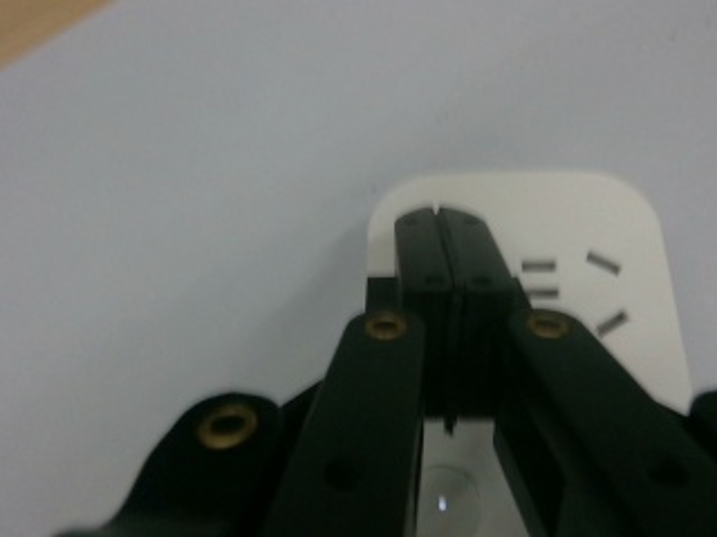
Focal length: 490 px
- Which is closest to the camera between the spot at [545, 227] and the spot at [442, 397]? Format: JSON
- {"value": "spot at [442, 397]"}
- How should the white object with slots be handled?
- Hold it by its outer casing and keep metal fingertips out of the slots.
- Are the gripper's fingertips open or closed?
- The gripper's fingertips are closed together.
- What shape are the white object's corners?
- Rounded
